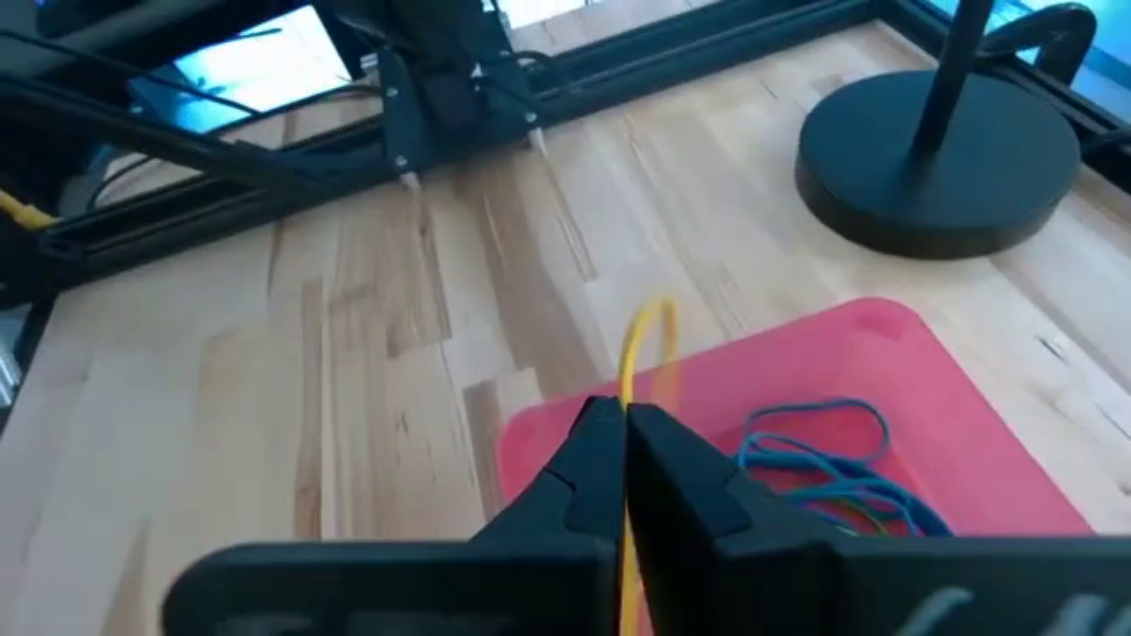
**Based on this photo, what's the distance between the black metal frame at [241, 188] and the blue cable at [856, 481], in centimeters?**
48.8 centimetres.

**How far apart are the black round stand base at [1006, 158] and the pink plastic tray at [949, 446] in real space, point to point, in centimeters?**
19.7 centimetres.

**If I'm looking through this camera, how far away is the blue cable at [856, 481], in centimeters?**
25.1 centimetres.

